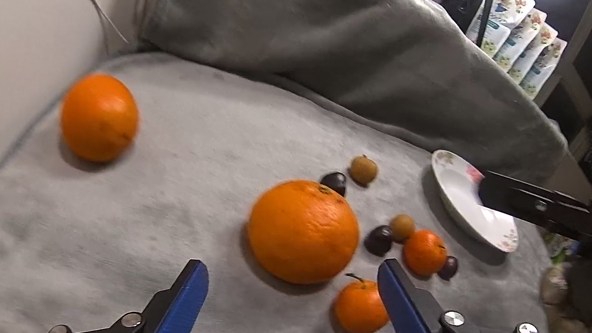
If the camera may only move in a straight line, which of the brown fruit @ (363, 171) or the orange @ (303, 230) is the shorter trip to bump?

the orange

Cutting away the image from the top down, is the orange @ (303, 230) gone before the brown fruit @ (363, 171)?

no

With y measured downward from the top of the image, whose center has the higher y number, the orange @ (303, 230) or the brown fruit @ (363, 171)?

the orange

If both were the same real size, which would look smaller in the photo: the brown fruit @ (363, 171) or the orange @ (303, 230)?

the brown fruit

